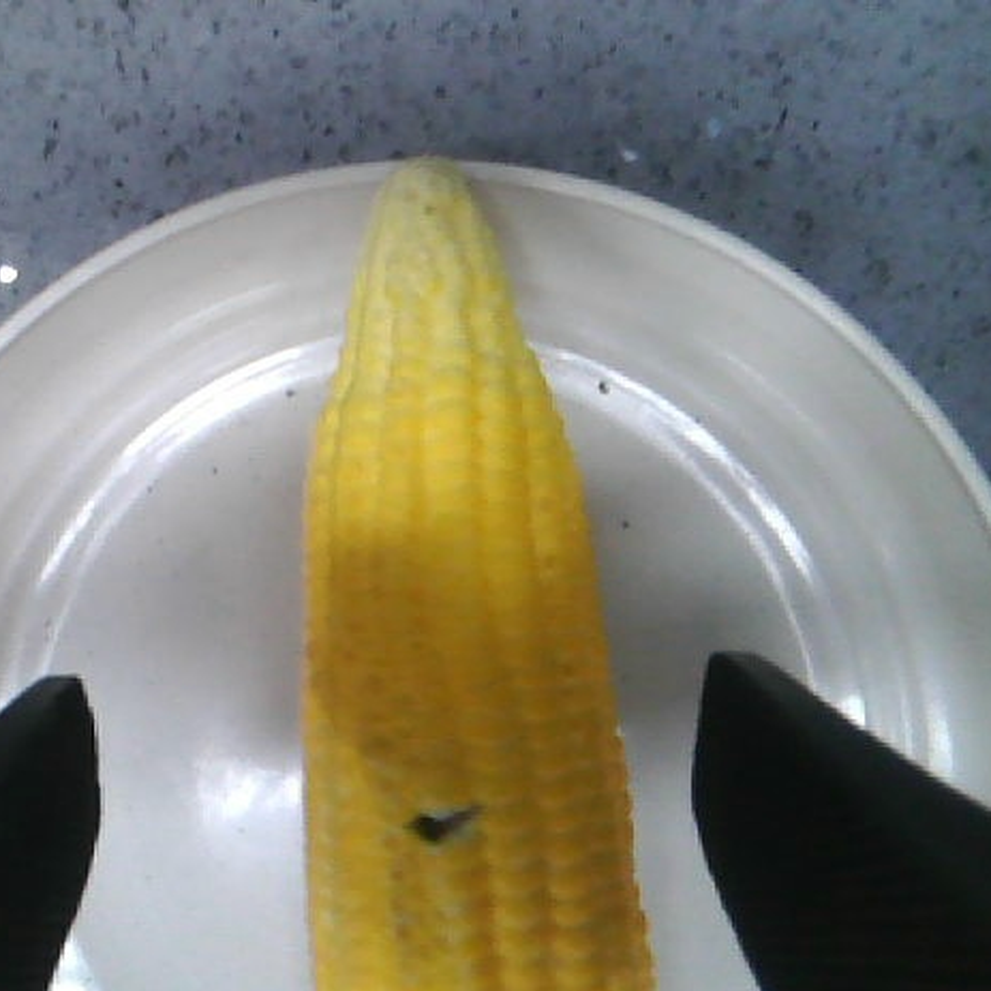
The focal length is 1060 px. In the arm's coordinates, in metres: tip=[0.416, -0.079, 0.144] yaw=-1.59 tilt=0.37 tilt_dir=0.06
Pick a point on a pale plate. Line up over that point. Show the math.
Pale plate: at (84, 512)
Going straight down, the gripper lands at: (399, 708)
Gap right in the image ≈ -0.056 m
Gap up in the image ≈ 0.022 m
Image right, in the arm's axes = (cos(yaw), sin(yaw)) = (cos(-1.59), sin(-1.59)) = (-0.019, -1.000)
Image up, in the arm's axes = (-sin(yaw), cos(yaw)) = (1.000, -0.019)
Move = gap right * image right + gap up * image up = -0.056 * (-0.019, -1.000) + 0.022 * (1.000, -0.019) = (0.023, 0.056) m
Goal = tip + move = (0.416, -0.079) + (0.023, 0.056) = (0.439, -0.023) m
Distance to move = sqrt(0.023^2 + 0.056^2) = 0.061 m
Lined up before the move (within 0.02 m)? 0.061 >= 0.02, so no
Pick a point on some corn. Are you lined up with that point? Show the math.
Corn: at (474, 893)
Going straight down, the gripper lands at: (399, 708)
Gap right in the image ≈ 0.009 m
Gap up in the image ≈ -0.020 m
Image right, in the arm's axes = (cos(yaw), sin(yaw)) = (cos(-1.59), sin(-1.59)) = (-0.019, -1.000)
Image up, in the arm's axes = (-sin(yaw), cos(yaw)) = (1.000, -0.019)
Move = gap right * image right + gap up * image up = 0.009 * (-0.019, -1.000) + (-0.020) * (1.000, -0.019) = (-0.020, -0.009) m
Goal = tip + move = (0.416, -0.079) + (-0.020, -0.009) = (0.396, -0.088) m
Distance to move = sqrt((-0.020)^2 + (-0.009)^2) = 0.022 m
Lined up (within 0.02 m)? 0.022 >= 0.02, so no
